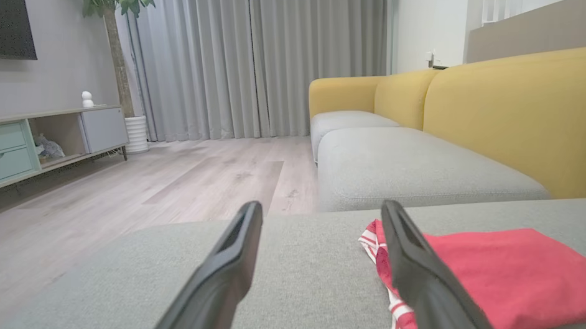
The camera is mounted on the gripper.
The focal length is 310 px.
| lens-to-spot at pixel (177, 10) distance | 3578 mm |
| more remote of the spot at pixel (299, 288) and the folded garment at pixel (500, 283) | the spot at pixel (299, 288) |
| farthest of the spot at pixel (520, 272) and the spot at pixel (157, 135) | the spot at pixel (157, 135) |
| the folded garment at pixel (500, 283) ↔ the spot at pixel (299, 288) distance | 188 mm |
| the spot at pixel (18, 58) camera depth | 2144 mm |
| distance from camera to the spot at pixel (132, 308) | 312 mm |
| line length the spot at pixel (520, 272) to the spot at pixel (132, 308) | 379 mm |
